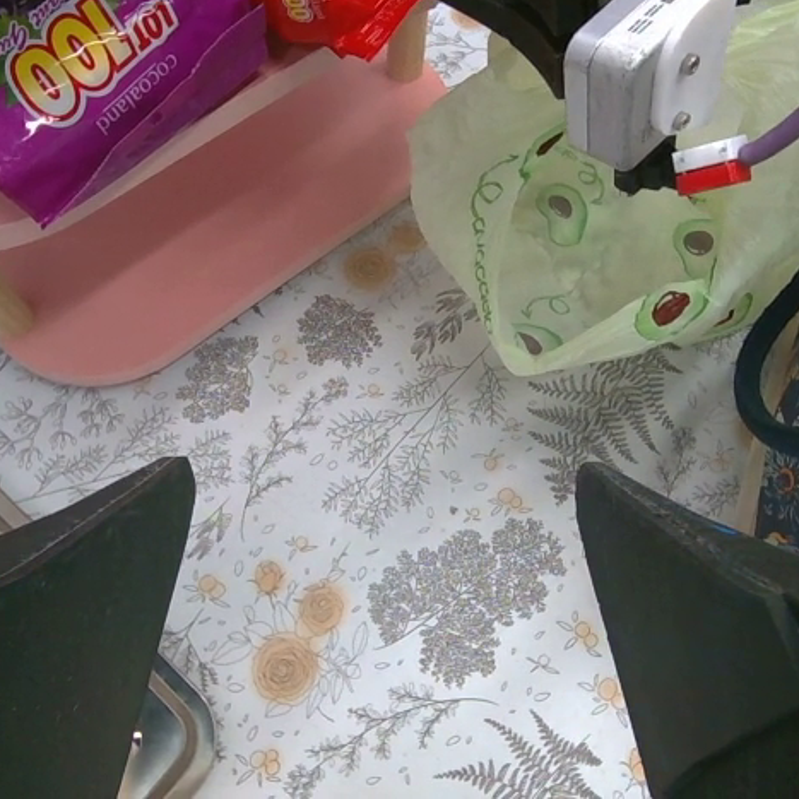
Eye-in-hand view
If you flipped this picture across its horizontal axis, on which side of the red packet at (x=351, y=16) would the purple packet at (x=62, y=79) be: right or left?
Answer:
left
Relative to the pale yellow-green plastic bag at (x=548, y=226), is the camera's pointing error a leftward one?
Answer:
yes
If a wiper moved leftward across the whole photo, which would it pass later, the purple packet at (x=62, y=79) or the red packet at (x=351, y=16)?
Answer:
the purple packet
